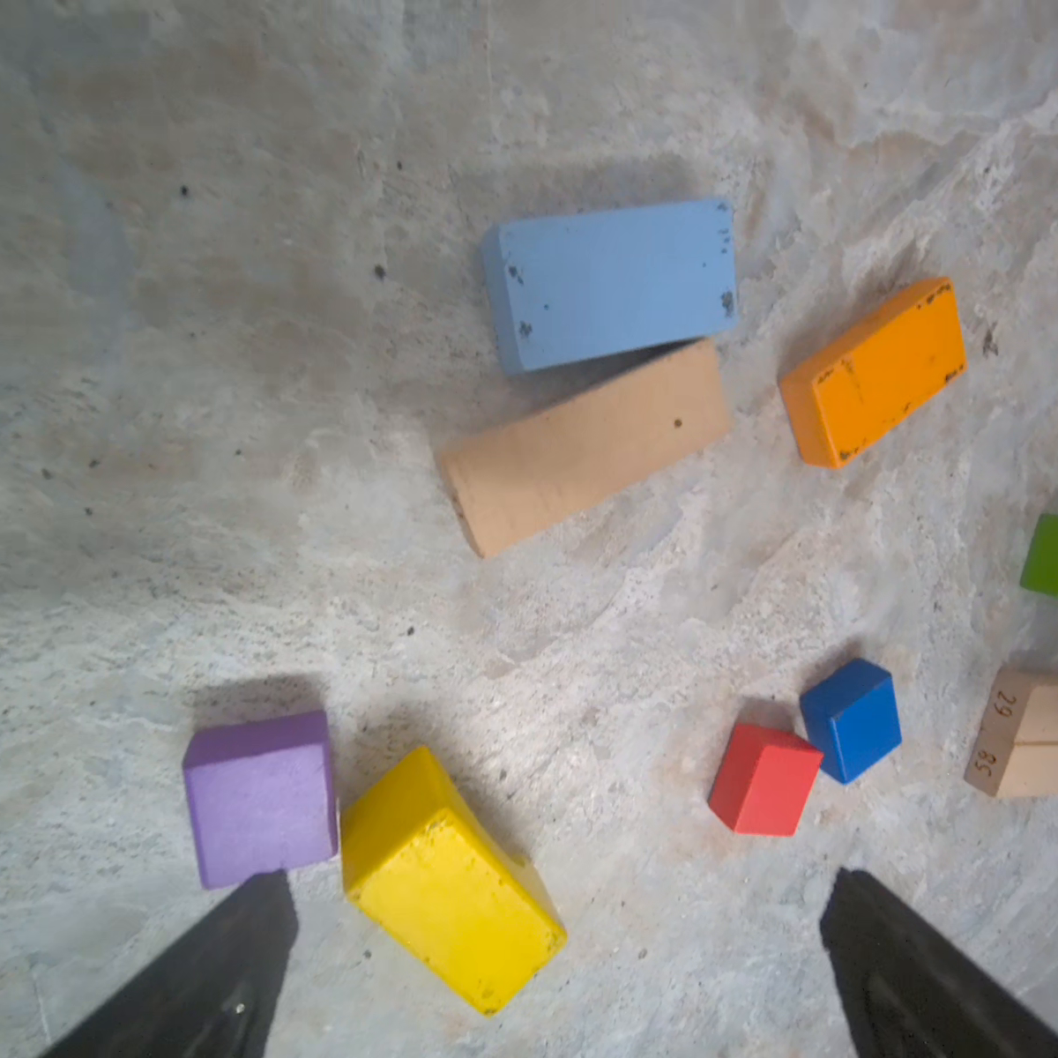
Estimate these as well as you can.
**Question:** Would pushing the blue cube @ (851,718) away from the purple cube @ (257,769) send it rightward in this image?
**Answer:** yes

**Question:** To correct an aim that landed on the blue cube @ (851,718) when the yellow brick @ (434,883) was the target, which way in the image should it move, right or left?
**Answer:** left

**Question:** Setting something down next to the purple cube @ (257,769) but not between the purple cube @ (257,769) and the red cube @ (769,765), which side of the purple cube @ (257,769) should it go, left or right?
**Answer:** left

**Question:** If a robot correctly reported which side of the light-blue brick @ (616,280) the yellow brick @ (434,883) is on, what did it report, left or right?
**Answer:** left

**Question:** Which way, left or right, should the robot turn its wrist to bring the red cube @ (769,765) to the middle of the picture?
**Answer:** right

